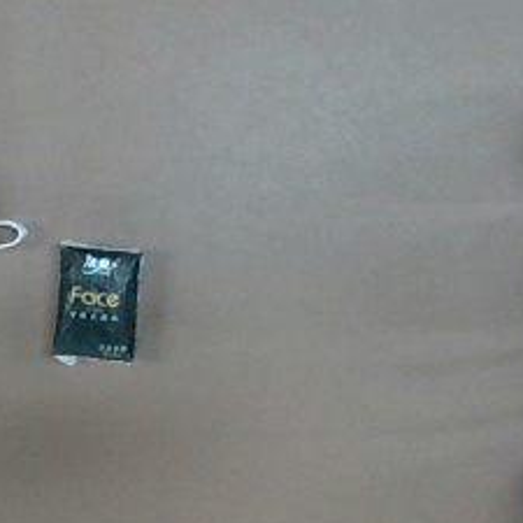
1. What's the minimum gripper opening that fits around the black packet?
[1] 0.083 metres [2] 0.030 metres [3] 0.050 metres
3
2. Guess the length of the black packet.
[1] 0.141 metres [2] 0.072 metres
2
